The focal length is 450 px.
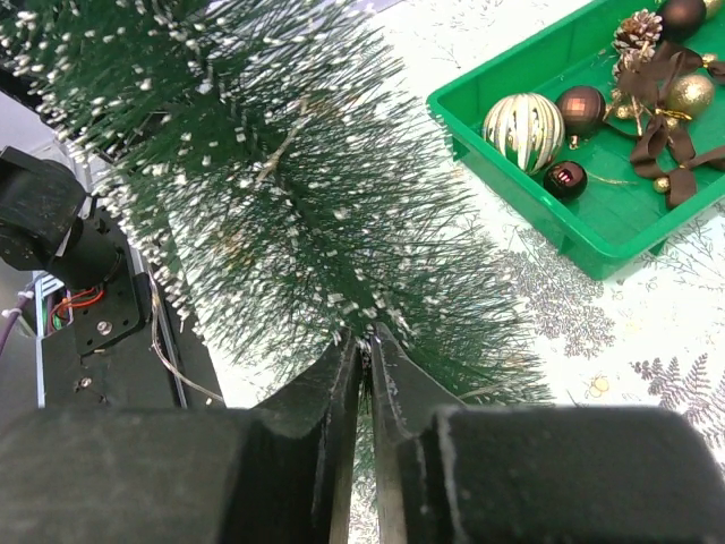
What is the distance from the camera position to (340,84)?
12.3 cm

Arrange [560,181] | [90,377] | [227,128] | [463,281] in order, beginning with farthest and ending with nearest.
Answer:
1. [90,377]
2. [560,181]
3. [463,281]
4. [227,128]

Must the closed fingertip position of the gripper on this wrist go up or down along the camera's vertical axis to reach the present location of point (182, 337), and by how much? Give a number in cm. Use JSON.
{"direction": "down", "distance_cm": 4.0}

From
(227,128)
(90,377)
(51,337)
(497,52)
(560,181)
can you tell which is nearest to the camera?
(227,128)

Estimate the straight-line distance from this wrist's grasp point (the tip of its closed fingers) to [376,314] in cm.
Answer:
2.0

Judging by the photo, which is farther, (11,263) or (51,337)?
(51,337)

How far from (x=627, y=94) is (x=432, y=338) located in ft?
1.393

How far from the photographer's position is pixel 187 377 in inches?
16.00

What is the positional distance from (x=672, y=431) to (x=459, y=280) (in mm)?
109

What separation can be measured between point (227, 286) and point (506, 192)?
337 millimetres

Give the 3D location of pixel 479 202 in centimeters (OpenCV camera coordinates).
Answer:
(11.1, -7.3, 43.7)

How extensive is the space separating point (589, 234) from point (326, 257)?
26.5cm

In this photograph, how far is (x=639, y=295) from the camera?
35.6 cm

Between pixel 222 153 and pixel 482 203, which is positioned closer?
pixel 222 153

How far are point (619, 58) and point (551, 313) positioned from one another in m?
0.329

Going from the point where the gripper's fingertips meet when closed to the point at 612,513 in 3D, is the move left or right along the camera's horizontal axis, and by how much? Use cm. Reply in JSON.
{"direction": "right", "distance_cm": 1.8}

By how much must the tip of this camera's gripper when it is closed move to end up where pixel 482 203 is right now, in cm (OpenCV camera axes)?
(11.5, -9.1, 28.7)

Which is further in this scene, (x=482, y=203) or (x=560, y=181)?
(x=482, y=203)

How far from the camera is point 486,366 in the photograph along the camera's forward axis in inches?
5.51

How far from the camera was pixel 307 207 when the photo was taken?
0.414ft

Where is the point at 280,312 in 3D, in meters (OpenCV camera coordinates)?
(-0.026, 0.011, 0.133)

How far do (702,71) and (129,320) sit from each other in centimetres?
63.2

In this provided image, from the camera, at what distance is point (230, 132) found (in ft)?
0.398

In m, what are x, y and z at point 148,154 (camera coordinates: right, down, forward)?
(-0.059, -0.033, 0.120)

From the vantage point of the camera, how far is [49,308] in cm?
48.8

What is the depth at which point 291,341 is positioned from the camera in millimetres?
134

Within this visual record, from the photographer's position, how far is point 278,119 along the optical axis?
123 millimetres
